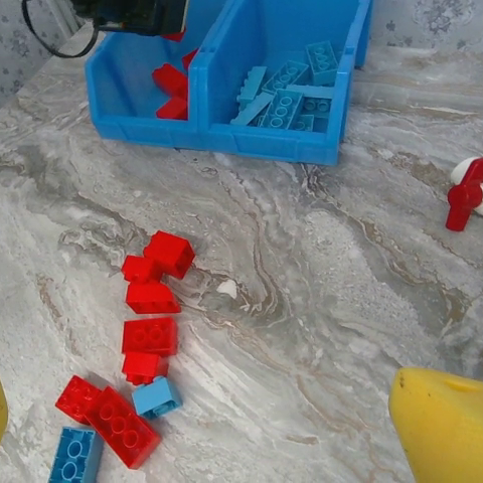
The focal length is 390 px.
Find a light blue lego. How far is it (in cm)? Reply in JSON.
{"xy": [76, 460], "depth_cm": 32.4}
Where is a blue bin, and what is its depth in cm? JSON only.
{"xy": [239, 34], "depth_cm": 47.7}
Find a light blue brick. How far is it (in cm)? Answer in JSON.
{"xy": [251, 86], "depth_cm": 49.6}
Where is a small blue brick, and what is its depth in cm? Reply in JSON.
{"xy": [323, 60], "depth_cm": 50.4}
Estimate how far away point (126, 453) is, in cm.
31.8
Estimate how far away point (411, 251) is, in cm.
37.0
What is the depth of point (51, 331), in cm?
41.7
